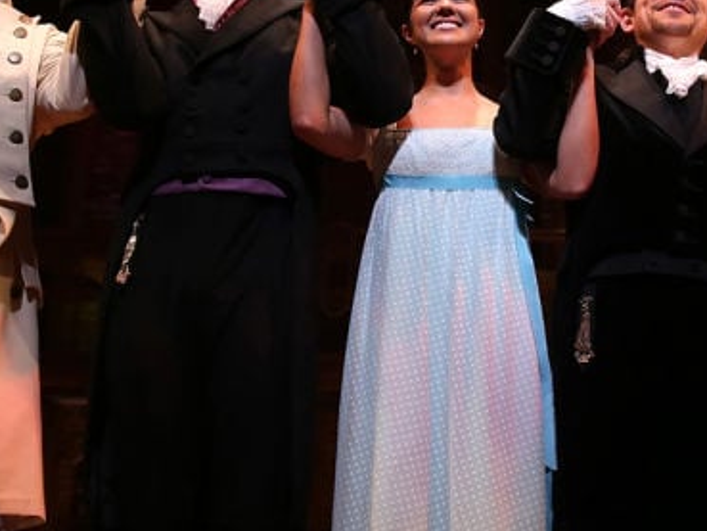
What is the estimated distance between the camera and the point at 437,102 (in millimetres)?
2955

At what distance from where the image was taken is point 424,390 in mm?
2673

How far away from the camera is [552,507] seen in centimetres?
265

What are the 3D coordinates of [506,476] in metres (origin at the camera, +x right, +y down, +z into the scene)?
(0.30, 0.41, 2.61)

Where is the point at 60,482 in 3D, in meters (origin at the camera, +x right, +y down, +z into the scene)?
(-1.41, 1.05, 6.76)

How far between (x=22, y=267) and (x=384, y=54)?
84 centimetres

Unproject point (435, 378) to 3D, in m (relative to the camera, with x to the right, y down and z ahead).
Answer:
(0.16, 0.22, 2.68)

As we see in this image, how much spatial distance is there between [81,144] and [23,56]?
4084 mm

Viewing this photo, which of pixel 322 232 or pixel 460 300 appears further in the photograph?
pixel 322 232

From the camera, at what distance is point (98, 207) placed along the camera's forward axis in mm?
6952

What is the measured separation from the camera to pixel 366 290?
9.21ft

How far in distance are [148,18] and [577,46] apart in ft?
2.94

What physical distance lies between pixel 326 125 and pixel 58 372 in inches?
172

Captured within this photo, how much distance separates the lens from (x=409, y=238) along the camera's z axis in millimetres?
2786

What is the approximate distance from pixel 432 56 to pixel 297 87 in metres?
0.40

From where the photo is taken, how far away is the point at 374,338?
9.04ft

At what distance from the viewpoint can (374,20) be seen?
2681 millimetres

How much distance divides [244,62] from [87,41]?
1.00 feet

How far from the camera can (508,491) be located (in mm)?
2608
